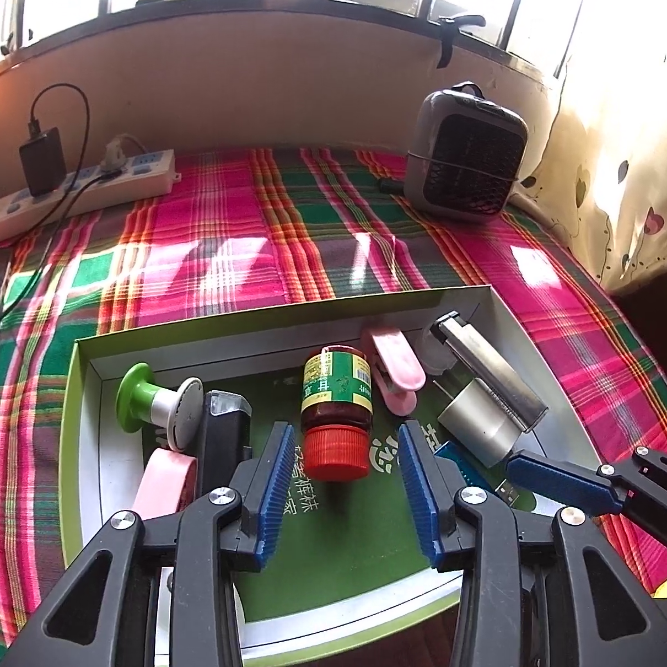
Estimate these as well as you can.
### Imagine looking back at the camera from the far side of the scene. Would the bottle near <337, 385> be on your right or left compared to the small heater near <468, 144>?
Right.

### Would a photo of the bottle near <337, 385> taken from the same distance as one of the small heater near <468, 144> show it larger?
No.

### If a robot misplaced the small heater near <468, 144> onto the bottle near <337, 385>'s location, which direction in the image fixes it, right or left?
Right.

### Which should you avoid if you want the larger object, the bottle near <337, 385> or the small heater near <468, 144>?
The bottle.

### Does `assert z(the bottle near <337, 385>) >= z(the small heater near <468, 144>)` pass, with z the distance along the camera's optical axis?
No.

